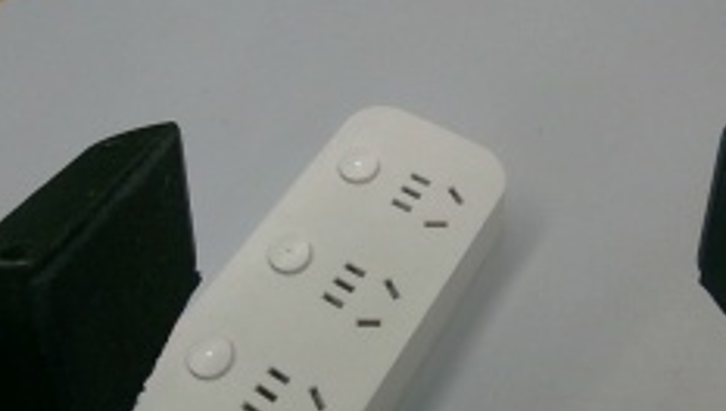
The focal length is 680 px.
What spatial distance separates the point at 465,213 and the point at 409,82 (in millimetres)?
98

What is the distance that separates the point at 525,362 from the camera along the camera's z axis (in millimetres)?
235

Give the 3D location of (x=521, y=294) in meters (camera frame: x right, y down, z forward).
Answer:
(0.059, 0.033, 0.249)

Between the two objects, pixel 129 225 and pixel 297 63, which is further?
pixel 297 63

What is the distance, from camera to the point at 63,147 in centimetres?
30.6

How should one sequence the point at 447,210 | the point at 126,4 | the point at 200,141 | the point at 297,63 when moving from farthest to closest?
the point at 126,4
the point at 297,63
the point at 200,141
the point at 447,210

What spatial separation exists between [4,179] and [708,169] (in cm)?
30.0

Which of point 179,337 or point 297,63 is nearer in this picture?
point 179,337

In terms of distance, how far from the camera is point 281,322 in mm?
218

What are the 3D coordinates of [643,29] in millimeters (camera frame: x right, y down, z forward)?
(135, -85, 316)

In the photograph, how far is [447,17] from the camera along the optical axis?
33.2 centimetres

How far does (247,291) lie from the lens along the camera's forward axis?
22.5 centimetres

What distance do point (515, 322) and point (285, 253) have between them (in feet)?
0.285

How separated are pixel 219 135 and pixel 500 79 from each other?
129 mm

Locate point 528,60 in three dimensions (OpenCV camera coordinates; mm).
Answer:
(78, -68, 312)

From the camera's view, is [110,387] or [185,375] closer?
[110,387]

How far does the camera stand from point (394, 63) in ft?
1.041

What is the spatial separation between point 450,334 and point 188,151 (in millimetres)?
140

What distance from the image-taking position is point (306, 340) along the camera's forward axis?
214 millimetres

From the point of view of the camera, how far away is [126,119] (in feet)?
1.023

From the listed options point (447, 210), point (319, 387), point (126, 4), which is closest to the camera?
point (319, 387)

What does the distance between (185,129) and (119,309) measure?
0.234 m

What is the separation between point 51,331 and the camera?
7.1 centimetres
